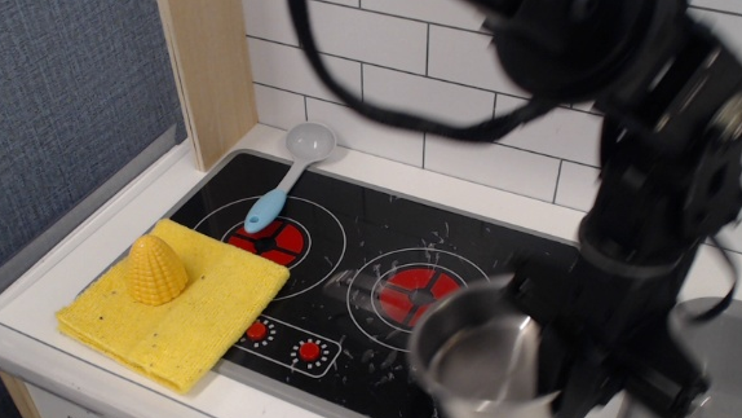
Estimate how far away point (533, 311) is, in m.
0.377
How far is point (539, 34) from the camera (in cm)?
17.5
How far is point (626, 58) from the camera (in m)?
0.192
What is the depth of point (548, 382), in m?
0.378
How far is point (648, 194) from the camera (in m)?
0.283
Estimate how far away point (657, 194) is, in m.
0.280
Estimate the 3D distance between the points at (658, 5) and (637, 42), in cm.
0.9
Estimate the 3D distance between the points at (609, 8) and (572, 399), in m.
0.219
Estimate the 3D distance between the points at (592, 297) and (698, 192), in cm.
7.2
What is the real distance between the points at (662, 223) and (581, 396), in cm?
10.3
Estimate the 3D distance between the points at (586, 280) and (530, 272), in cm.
3.8
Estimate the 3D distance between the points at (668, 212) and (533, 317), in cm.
10.5
